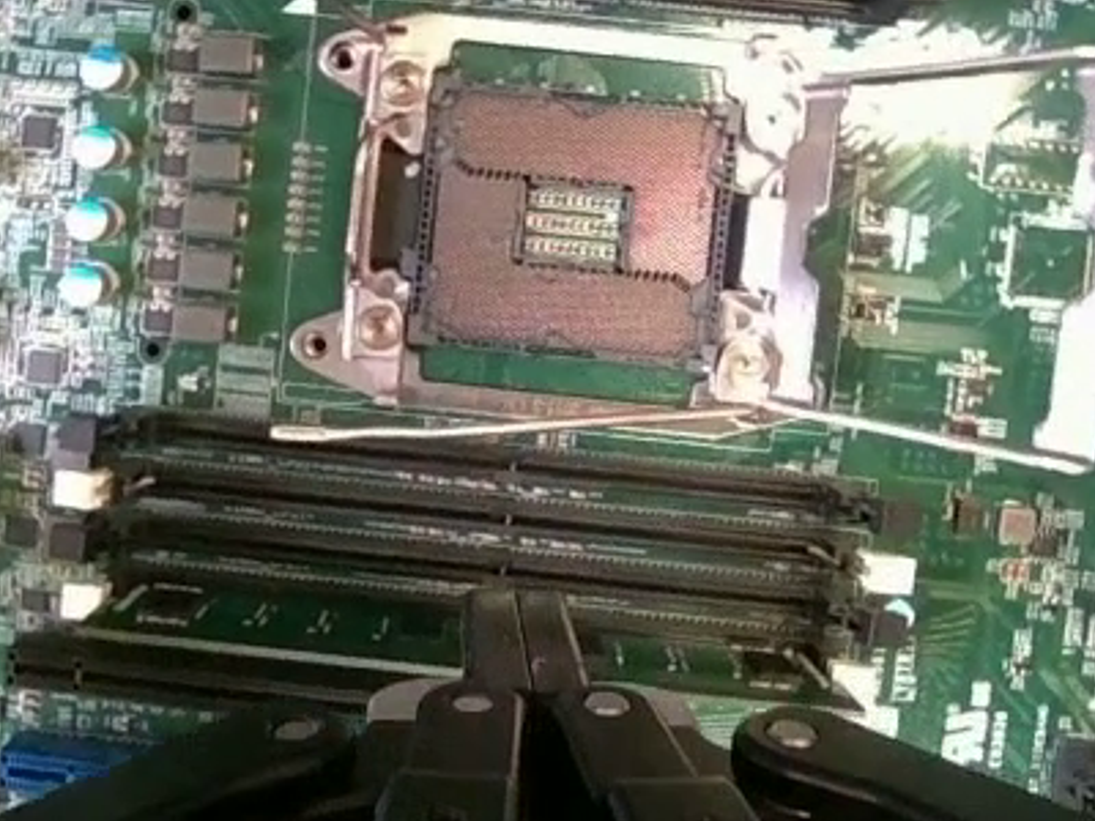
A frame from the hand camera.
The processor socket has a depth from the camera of 8.2 in.
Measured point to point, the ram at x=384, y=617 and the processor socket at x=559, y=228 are 3.2 in apart.
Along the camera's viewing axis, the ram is 8.2 in out.
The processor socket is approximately 2.3 in in width.
